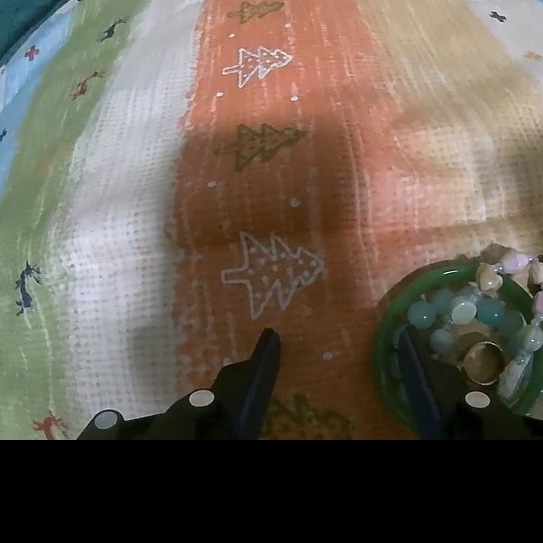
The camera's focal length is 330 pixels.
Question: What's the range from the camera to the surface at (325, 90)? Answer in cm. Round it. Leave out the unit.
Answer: 17

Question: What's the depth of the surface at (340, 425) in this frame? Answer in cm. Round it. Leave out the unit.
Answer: 10

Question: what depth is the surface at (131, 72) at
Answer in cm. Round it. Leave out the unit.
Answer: 21

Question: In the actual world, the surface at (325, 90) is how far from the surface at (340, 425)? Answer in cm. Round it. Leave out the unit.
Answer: 16

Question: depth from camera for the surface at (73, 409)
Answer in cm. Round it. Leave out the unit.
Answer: 12

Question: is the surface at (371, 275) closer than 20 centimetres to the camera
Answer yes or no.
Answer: Yes.

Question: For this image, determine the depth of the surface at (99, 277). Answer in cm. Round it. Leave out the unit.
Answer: 14

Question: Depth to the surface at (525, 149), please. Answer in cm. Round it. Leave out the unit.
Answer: 13

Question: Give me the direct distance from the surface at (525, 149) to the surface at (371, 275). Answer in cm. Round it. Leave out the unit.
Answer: 11

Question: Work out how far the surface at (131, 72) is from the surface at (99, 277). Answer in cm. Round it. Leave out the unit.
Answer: 15

